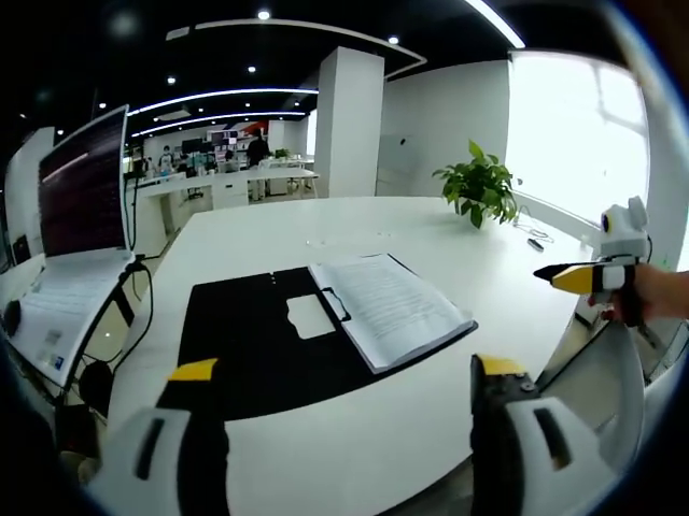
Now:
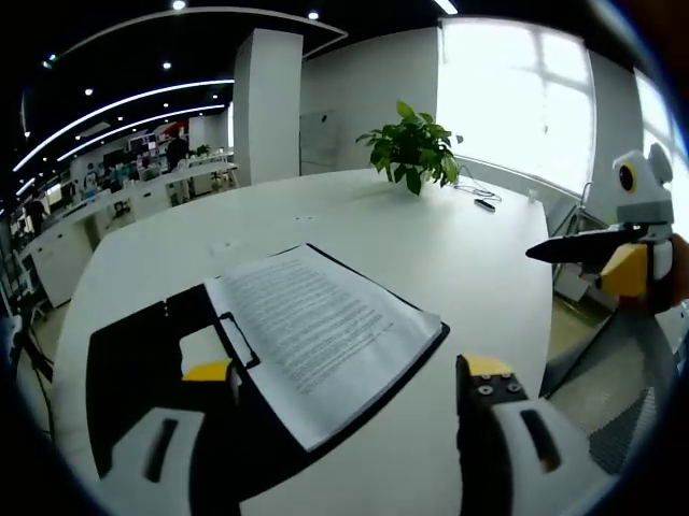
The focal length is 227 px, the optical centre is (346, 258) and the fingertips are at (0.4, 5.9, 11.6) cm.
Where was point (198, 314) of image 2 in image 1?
[302, 285]
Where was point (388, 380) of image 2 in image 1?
[433, 339]
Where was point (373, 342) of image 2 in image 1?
[427, 318]
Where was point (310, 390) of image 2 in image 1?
[383, 337]
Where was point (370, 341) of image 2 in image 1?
[425, 317]
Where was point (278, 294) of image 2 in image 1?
[367, 281]
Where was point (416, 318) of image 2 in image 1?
[456, 311]
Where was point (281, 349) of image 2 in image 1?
[367, 312]
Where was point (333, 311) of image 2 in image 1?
[403, 297]
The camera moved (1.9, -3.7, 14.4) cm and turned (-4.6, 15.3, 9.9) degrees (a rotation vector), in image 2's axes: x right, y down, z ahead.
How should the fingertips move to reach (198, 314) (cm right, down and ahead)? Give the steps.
In image 1: (302, 285)
Lens distortion: too large to triangulate
Depth by eye: about 26.8 cm
Right of the camera: about -21.3 cm
Down from the camera: about 8.1 cm
Offset = (right, down, depth) - fingertips = (-21.3, 8.1, 26.8) - (0.4, 5.9, 11.6) = (-21.7, 2.2, 15.2) cm
Between the fingers? no
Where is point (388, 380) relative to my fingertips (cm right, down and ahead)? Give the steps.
In image 1: (433, 339)
Lens distortion: too large to triangulate
Depth by eye: about 19.5 cm
Right of the camera: about 4.0 cm
Down from the camera: about 11.8 cm
Offset = (right, down, depth) - fingertips = (4.0, 11.8, 19.5) - (0.4, 5.9, 11.6) = (3.6, 5.9, 7.9) cm
Between the fingers? no
